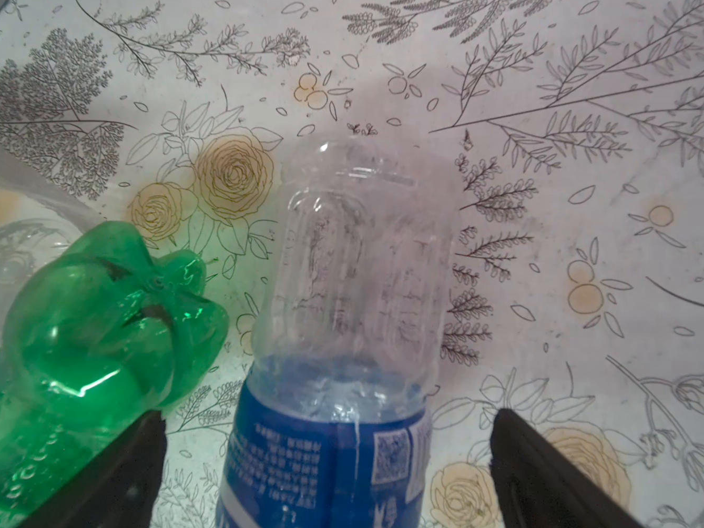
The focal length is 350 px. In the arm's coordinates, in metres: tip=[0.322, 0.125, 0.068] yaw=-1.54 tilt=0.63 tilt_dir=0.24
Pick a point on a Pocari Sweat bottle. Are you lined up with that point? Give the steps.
Pocari Sweat bottle: at (322, 485)
Spot straight below the gripper: (324, 432)
Error right in the image ≈ 0.001 m
Error up in the image ≈ -0.009 m
Image right, in the arm's axes = (cos(yaw), sin(yaw)) = (cos(-1.54), sin(-1.54)) = (0.031, -1.000)
Image up, in the arm's axes = (-sin(yaw), cos(yaw)) = (1.000, 0.031)
Move = error right * image right + error up * image up = 0.001 * (0.031, -1.000) + (-0.009) * (1.000, 0.031) = (-0.009, -0.001) m
Goal = tip + move = (0.322, 0.125) + (-0.009, -0.001) = (0.313, 0.124) m
Distance to move = sqrt((-0.009)^2 + (-0.001)^2) = 0.009 m
Lined up (within 0.02 m)? 0.009 < 0.02, so yes
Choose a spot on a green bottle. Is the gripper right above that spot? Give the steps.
Green bottle: at (115, 334)
Spot straight below the gripper: (324, 432)
Error right in the image ≈ -0.058 m
Error up in the image ≈ 0.024 m
Image right, in the arm's axes = (cos(yaw), sin(yaw)) = (cos(-1.54), sin(-1.54)) = (0.031, -1.000)
Image up, in the arm's axes = (-sin(yaw), cos(yaw)) = (1.000, 0.031)
Move = error right * image right + error up * image up = -0.058 * (0.031, -1.000) + 0.024 * (1.000, 0.031) = (0.022, 0.059) m
Goal = tip + move = (0.322, 0.125) + (0.022, 0.059) = (0.344, 0.184) m
Distance to move = sqrt(0.022^2 + 0.059^2) = 0.063 m
Lined up (within 0.02 m)? 0.063 >= 0.02, so no
